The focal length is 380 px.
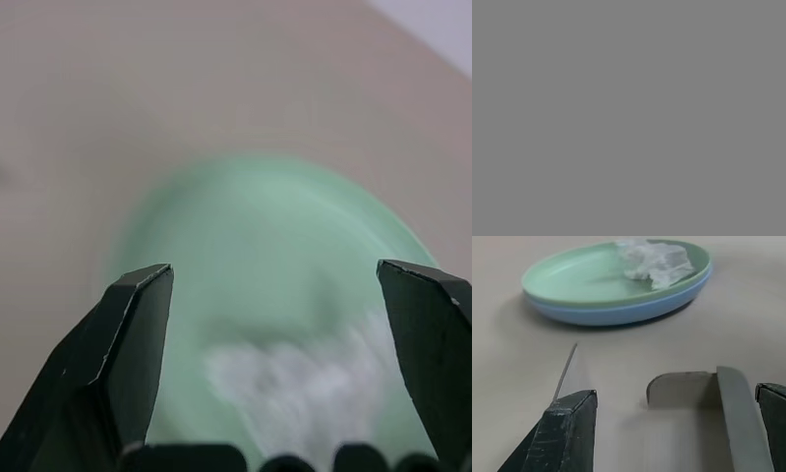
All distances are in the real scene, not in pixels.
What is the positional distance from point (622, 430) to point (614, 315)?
4.99 inches

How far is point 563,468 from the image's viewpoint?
65 mm

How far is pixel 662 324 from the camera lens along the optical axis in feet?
1.071

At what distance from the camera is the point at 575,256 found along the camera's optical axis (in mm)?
478

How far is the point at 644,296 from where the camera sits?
31.2 centimetres

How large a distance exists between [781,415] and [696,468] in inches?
4.25

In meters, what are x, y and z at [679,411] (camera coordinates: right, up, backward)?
(0.030, -0.034, -0.223)

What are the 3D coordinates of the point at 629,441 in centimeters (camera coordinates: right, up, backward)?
(0.1, -4.9, -21.0)

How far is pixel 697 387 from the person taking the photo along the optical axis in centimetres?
22.2

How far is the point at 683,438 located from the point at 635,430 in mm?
28

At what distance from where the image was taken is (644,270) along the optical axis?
38.6 cm

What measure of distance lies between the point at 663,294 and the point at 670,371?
0.268ft

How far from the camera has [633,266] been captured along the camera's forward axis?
1.320 ft

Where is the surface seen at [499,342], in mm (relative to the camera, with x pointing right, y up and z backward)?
(-113, 10, -336)

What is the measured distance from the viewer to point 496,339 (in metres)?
0.340

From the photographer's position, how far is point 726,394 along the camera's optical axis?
0.648 ft

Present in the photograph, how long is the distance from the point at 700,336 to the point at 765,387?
20.7cm
